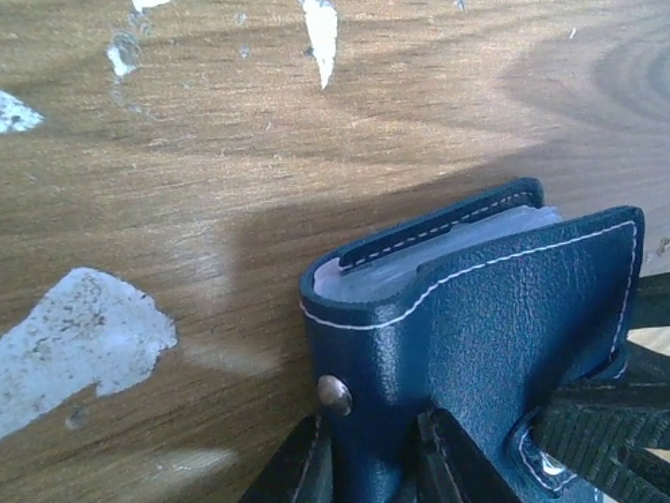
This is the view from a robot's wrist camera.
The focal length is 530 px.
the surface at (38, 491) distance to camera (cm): 7.1
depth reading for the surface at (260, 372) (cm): 8.8
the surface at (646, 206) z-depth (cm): 15.9
